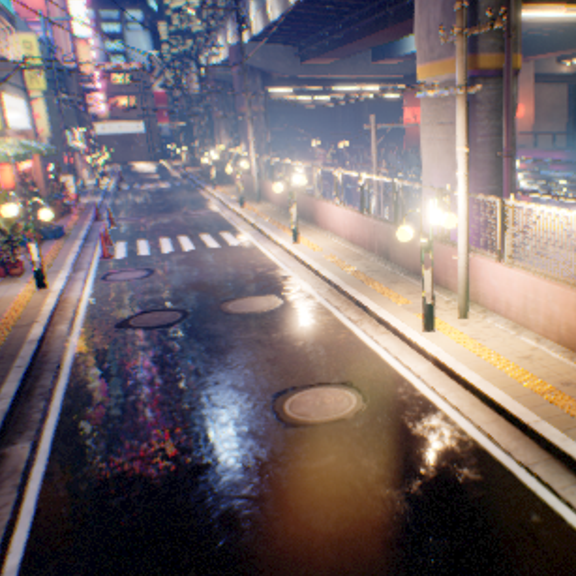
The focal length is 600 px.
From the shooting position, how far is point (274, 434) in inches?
316

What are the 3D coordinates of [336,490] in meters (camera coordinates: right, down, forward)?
(0.57, 2.25, 6.59)

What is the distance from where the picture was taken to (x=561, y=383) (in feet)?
26.1

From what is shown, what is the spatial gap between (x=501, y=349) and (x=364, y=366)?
7.52ft

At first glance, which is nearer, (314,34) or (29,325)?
(29,325)

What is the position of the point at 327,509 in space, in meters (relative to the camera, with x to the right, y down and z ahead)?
(0.44, 2.35, 6.29)

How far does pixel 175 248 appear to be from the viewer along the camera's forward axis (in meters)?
22.0

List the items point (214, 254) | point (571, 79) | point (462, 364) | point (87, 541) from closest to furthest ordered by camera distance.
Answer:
point (87, 541)
point (462, 364)
point (214, 254)
point (571, 79)

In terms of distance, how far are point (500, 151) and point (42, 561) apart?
12.9 meters

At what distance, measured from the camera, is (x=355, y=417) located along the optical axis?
8.21 metres

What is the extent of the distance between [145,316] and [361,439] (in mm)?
7745

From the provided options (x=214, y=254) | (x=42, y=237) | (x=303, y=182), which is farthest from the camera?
(x=42, y=237)

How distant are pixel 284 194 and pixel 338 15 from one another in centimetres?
1159

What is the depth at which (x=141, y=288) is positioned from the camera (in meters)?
16.7

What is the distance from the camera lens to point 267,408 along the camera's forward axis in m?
8.83

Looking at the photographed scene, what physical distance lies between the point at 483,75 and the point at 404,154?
40628 millimetres

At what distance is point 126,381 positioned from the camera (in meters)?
10.4

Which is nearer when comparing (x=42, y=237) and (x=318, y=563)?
(x=318, y=563)

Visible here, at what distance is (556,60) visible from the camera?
47.9m

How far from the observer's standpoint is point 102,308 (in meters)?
15.1

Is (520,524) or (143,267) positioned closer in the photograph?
(520,524)

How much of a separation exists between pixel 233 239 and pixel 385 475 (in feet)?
55.8

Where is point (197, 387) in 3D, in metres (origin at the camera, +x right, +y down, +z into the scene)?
(-1.34, 1.59, 9.86)
